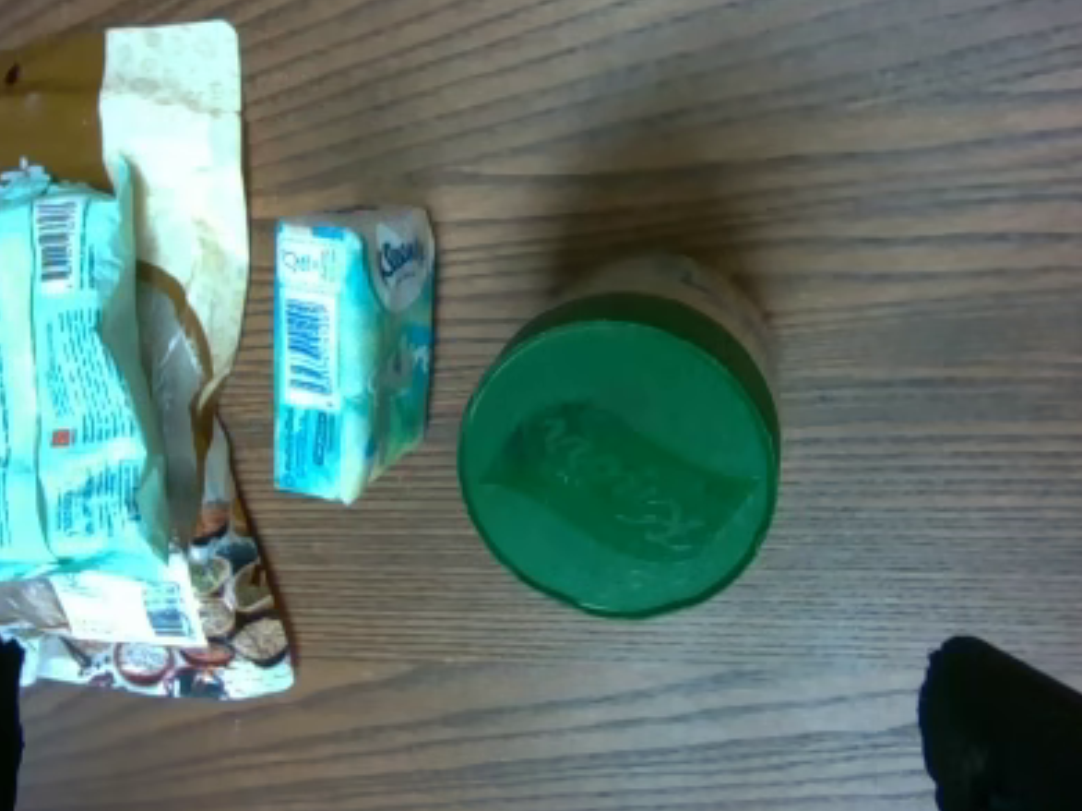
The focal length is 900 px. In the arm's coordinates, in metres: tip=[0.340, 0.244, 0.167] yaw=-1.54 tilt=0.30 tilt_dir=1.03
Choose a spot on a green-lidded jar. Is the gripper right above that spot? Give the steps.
Green-lidded jar: at (621, 413)
Where the gripper would land: (607, 410)
Error right in the image: about 0.003 m
Error up in the image: about 0.000 m
Image right, in the arm's axes = (cos(yaw), sin(yaw)) = (cos(-1.54), sin(-1.54)) = (0.031, -1.000)
Image up, in the arm's axes = (-sin(yaw), cos(yaw)) = (1.000, 0.031)
Move = error right * image right + error up * image up = 0.003 * (0.031, -1.000) + 0.000 * (1.000, 0.031) = (0.000, -0.003) m
Target = tip + move = (0.340, 0.244) + (0.000, -0.003) = (0.340, 0.241) m
Distance to move = sqrt(0.000^2 + (-0.003)^2) = 0.003 m
Lined up (within 0.02 m)? 0.003 < 0.02, so yes
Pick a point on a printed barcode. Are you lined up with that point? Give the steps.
Printed barcode: at (53, 211)
Where the gripper would land: (607, 410)
Error right in the image: about -0.173 m
Error up in the image: about 0.027 m
Image right, in the arm's axes = (cos(yaw), sin(yaw)) = (cos(-1.54), sin(-1.54)) = (0.031, -1.000)
Image up, in the arm's axes = (-sin(yaw), cos(yaw)) = (1.000, 0.031)
Move = error right * image right + error up * image up = -0.173 * (0.031, -1.000) + 0.027 * (1.000, 0.031) = (0.022, 0.174) m
Target = tip + move = (0.340, 0.244) + (0.022, 0.174) = (0.362, 0.418) m
Distance to move = sqrt(0.022^2 + 0.174^2) = 0.175 m
Lined up (within 0.02 m)? 0.175 >= 0.02, so no
